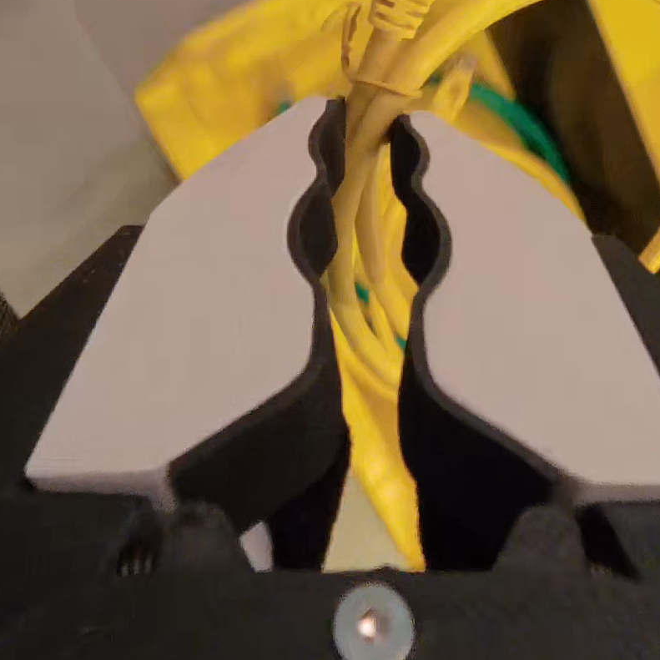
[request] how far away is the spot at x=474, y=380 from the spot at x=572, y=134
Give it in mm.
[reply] 225
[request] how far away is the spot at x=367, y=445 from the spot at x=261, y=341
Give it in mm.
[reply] 183
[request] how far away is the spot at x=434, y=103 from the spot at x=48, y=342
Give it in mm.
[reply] 106
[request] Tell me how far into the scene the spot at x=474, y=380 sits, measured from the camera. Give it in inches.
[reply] 3.0
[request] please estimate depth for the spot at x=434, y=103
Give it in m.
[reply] 0.151
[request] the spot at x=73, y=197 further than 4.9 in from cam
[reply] yes
